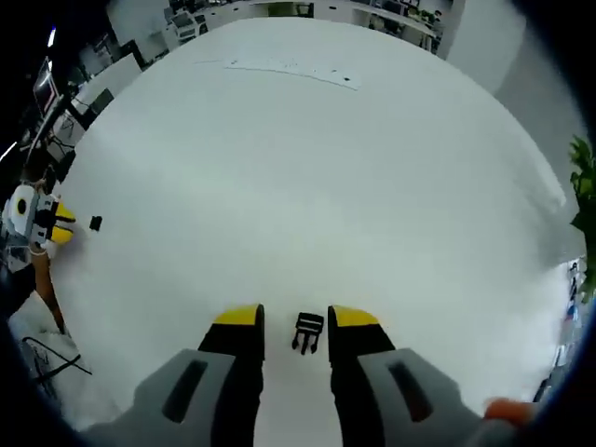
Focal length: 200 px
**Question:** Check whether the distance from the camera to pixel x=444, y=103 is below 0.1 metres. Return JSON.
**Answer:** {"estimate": false}

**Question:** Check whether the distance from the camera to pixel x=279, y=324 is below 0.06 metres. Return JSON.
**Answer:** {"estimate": false}

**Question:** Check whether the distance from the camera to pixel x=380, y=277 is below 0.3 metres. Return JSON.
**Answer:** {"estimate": true}

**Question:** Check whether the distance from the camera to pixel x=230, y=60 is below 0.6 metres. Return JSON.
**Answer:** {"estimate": true}

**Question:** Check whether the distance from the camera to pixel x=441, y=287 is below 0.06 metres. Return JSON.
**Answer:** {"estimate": false}

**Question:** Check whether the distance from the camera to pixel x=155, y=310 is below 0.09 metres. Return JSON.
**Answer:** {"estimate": false}

